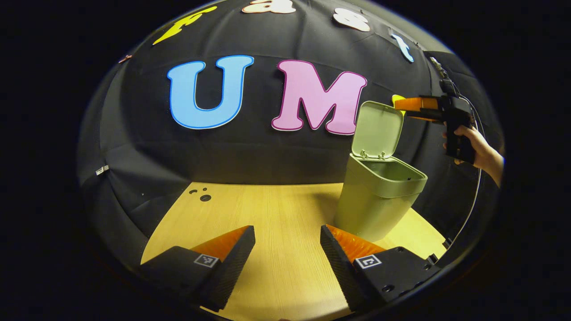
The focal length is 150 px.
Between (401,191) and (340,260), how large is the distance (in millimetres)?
278

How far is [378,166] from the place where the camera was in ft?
1.397

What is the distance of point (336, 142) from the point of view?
55.4cm

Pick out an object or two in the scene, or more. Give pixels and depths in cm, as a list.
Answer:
- table (276, 209): 53.4 cm
- bin (379, 196): 26.0 cm

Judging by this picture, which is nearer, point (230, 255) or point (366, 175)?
point (230, 255)

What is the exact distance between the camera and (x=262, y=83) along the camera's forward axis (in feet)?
1.290

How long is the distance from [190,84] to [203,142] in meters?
0.266

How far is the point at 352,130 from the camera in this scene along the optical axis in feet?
1.714

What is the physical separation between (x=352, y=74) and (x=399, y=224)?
0.709 metres

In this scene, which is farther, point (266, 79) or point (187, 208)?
point (187, 208)

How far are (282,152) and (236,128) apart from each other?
0.205 meters

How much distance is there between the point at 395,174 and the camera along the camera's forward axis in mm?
386

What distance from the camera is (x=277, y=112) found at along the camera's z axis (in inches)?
18.16

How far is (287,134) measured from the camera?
1.694ft

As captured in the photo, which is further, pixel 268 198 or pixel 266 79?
pixel 268 198

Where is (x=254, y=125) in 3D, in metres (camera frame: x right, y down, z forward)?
(-0.113, -0.161, 0.479)

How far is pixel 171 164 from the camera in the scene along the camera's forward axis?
519mm

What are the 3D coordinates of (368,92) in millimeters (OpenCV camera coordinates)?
(326, -329, 429)
